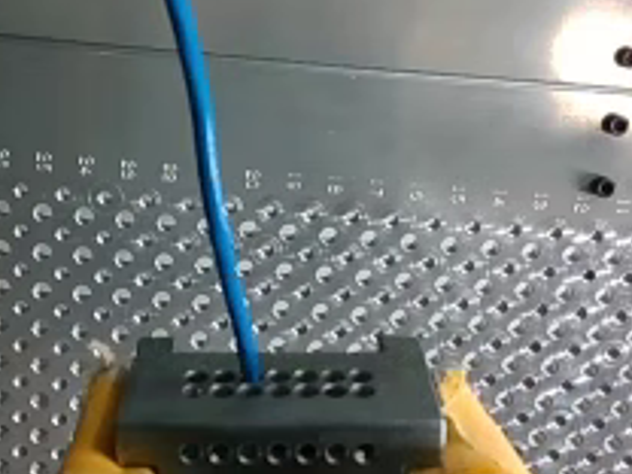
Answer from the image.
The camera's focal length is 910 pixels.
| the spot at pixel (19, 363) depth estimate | 0.457 meters |
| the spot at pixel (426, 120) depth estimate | 0.438 meters |
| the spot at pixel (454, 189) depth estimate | 0.448 meters |
